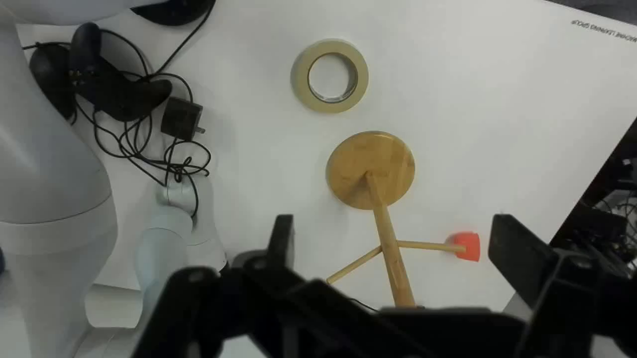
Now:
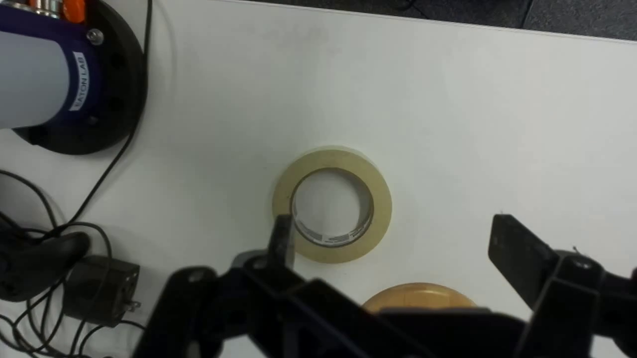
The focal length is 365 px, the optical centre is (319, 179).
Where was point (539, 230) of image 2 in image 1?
[449, 103]
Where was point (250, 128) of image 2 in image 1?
[285, 20]
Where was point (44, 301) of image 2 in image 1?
[135, 126]
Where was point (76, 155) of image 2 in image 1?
[168, 26]
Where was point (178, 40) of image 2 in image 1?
out of view
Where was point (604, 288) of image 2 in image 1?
on the gripper
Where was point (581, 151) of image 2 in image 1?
[479, 57]
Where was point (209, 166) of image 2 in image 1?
[256, 43]
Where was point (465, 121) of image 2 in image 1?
[418, 31]
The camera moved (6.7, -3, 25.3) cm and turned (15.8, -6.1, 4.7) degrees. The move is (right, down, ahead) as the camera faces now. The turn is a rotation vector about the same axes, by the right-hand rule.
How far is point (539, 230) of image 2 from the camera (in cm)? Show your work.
Same point in image 1: (449, 103)
Lens distortion: small
With the camera's turn undone = (449, 103) rotated by (-15.8, 6.1, -4.7) degrees = (488, 191)
Disparity in x = 488 - 539 = -51 px
Pixels from centre = 488 - 319 = 169 px
Depth = (focal length × move right - pixels from centre × move ahead) / disparity = (365 × 6.7 - 169 × 25.3) / (-51) = (2445.5 - 4275.7) / (-51) = -1830.2 / (-51) = 35.9 cm
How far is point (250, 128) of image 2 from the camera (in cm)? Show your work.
Same point in image 1: (285, 20)
Lens distortion: small
With the camera's turn undone = (285, 20) rotated by (-15.8, 6.1, -4.7) degrees = (317, 131)
Disparity in x = 317 - 250 = 67 px
Pixels from centre = 317 - 319 = -2 px
Depth = (focal length × move right - pixels from centre × move ahead) / disparity = (365 × 6.7 - (-2) × 25.3) / 67 = (2445.5 - (-50.6)) / 67 = 2496.1 / 67 = 37.3 cm
